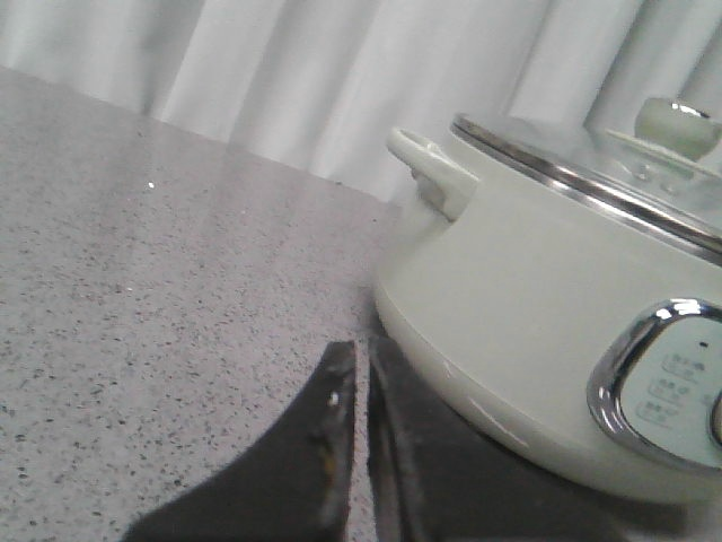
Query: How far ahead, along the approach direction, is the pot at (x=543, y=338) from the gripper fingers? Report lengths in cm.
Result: Approximately 12.6 centimeters.
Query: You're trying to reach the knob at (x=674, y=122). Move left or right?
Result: It's right for the knob at (x=674, y=122).
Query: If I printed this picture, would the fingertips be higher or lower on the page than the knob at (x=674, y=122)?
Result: The fingertips are lower in the picture.
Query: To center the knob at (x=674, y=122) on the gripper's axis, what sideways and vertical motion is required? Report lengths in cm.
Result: You'd move 17.5 centimeters to the right and 2.8 centimeters up.
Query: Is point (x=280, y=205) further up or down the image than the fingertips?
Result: In the image, point (x=280, y=205) appears further up.
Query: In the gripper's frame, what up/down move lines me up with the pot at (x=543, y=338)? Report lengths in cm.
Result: The gripper's vertical error to the pot at (x=543, y=338), expressed in its own frame, is 5.6 centimeters down.
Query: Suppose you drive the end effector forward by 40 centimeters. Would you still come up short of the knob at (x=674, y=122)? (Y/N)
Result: N
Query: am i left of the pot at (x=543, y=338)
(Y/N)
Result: Y
